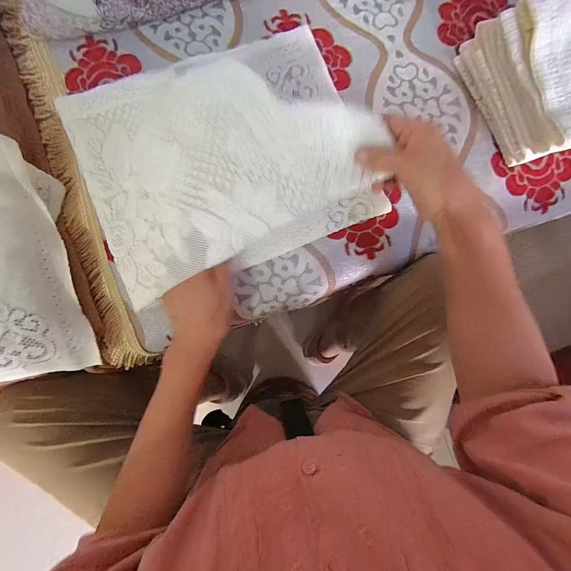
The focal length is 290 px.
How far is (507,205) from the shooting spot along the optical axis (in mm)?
454

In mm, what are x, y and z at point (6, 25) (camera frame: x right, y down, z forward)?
(-415, -386, 434)

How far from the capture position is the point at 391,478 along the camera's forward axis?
229 millimetres

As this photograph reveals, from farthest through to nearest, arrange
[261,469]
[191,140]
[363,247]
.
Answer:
[363,247] → [191,140] → [261,469]

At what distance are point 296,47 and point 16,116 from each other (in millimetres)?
410

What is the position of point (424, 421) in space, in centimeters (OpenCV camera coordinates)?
(19.6, 19.2, 41.1)

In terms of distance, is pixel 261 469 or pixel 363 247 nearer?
pixel 261 469

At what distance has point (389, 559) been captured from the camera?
0.175m

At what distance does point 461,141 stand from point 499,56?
0.353ft

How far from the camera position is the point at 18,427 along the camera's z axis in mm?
386

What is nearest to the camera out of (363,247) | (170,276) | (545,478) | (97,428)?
(545,478)

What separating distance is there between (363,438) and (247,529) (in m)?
0.128

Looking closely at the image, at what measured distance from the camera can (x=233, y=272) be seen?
0.405 meters

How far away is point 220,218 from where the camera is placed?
1.061 feet

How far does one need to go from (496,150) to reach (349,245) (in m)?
0.269

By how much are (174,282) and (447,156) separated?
319 mm

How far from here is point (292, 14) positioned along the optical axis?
0.452 meters

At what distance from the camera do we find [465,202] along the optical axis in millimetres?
283

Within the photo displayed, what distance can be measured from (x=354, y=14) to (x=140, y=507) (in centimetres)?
70.4

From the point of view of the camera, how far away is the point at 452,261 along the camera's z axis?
30.9cm

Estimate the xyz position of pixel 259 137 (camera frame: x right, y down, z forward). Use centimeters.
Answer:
(-2.8, -15.9, 31.4)

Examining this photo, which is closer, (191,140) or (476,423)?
(476,423)
